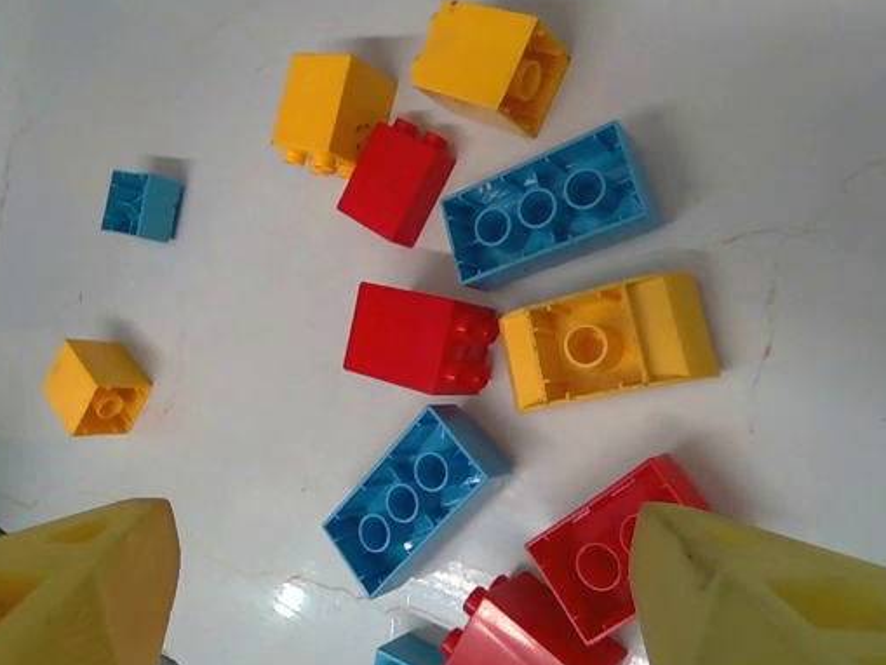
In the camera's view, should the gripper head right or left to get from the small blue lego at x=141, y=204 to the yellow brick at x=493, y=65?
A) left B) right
B)
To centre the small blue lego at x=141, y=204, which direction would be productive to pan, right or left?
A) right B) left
B)
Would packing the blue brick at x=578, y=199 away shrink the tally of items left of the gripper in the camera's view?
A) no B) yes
A)
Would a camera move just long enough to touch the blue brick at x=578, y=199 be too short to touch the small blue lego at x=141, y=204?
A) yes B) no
A)
